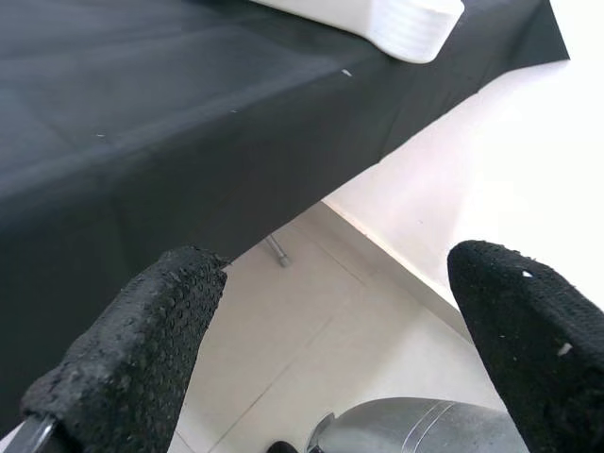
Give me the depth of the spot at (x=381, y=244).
It's roughly 110.5 cm from the lens.

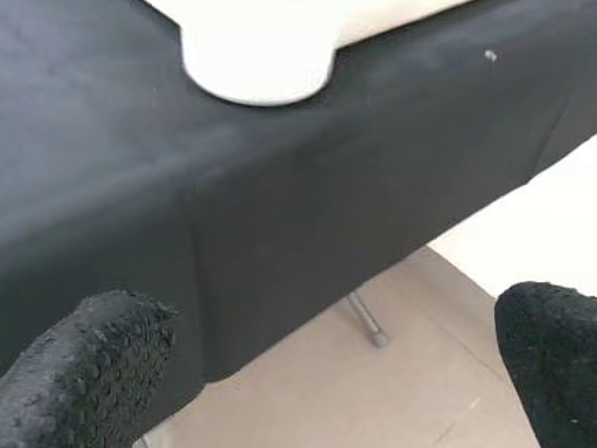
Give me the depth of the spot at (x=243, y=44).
It's roughly 19.5 cm from the lens.

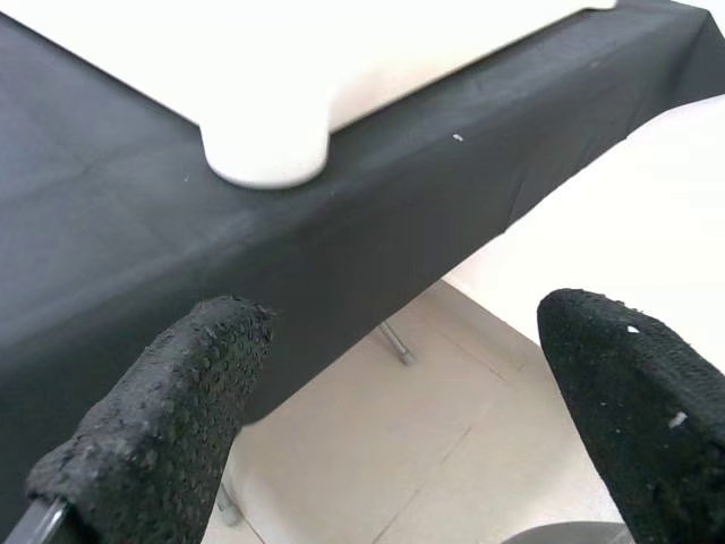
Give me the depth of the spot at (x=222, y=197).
It's roughly 20.2 cm from the lens.

